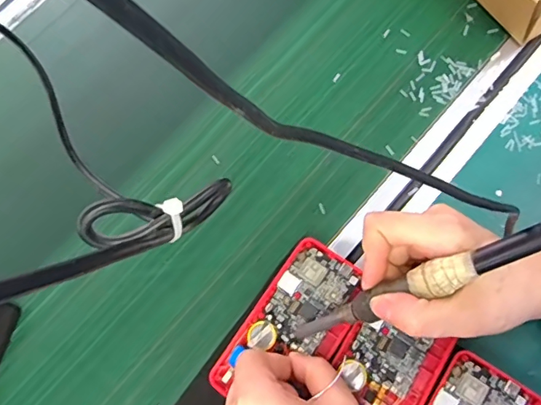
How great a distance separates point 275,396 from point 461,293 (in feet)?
0.381

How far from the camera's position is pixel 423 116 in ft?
1.273

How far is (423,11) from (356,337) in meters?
0.298

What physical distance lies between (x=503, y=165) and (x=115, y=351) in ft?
1.116

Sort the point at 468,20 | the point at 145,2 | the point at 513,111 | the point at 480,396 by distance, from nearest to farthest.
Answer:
1. the point at 480,396
2. the point at 513,111
3. the point at 468,20
4. the point at 145,2

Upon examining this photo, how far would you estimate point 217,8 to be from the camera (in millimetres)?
561

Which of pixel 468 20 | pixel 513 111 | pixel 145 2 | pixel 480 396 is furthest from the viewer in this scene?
pixel 145 2

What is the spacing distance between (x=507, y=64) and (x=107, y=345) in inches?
16.07

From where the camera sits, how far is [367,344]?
0.321 metres

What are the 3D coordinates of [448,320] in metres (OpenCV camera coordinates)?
(0.097, 0.064, 0.252)

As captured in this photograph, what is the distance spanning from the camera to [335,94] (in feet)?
1.339

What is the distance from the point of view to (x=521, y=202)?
0.349 m

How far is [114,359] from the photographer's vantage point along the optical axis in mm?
383

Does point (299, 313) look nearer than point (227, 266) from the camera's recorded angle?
Yes

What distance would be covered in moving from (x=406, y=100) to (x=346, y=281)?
0.168m

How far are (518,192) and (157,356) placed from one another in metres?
0.307

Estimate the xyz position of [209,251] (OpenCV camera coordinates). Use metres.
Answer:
(-0.049, 0.040, 0.395)

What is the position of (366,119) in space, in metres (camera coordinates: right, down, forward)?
(0.082, -0.072, 0.395)

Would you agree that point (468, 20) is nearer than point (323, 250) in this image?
No

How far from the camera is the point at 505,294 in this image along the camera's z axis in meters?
0.255

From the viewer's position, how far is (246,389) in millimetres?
263

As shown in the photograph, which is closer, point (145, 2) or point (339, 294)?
point (339, 294)

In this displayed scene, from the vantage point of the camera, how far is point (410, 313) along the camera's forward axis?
252 mm
